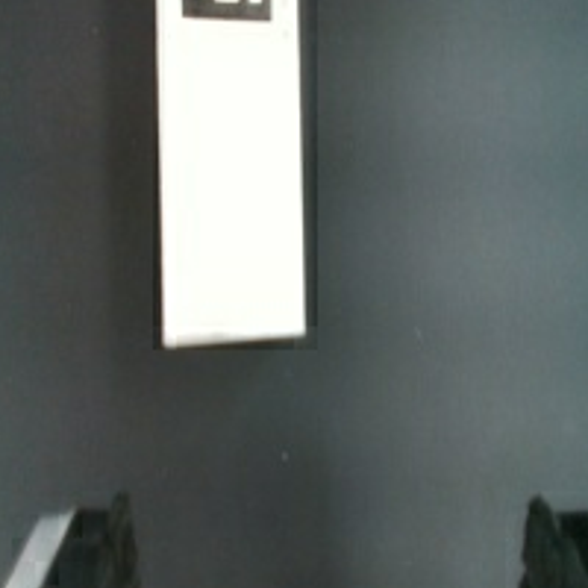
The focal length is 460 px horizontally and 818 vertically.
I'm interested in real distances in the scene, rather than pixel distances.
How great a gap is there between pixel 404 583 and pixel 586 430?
0.209 feet

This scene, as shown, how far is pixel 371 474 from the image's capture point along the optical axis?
134mm

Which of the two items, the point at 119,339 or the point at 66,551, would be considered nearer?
the point at 66,551

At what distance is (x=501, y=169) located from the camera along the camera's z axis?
142 mm

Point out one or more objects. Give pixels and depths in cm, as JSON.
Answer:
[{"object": "white tagged block", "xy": [236, 166], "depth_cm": 10.1}]

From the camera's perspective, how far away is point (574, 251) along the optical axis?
144mm

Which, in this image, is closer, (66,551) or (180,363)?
(66,551)

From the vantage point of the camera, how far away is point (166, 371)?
0.418 ft

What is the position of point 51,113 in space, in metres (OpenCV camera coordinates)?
(-0.065, -0.027, 0.125)

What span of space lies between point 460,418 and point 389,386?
0.02m

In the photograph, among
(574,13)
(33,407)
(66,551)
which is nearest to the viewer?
(66,551)

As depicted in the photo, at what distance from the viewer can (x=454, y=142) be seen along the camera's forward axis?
140 mm

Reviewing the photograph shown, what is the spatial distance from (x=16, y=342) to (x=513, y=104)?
14.7 cm

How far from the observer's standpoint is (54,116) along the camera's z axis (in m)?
0.12

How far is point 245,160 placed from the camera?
10.1 centimetres

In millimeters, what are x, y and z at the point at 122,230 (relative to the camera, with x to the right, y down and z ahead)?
(-47, -10, 127)

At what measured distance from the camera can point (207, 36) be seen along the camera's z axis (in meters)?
0.10
